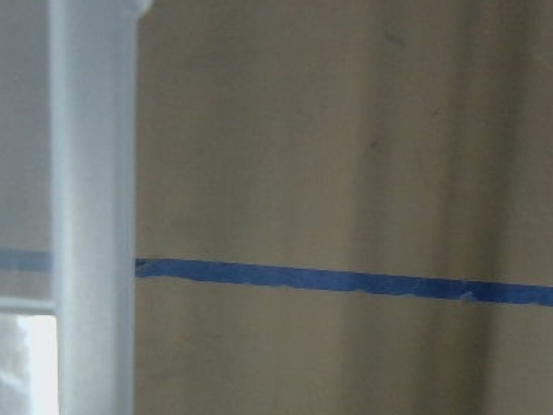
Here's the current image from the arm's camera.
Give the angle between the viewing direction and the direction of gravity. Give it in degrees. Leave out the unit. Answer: 8
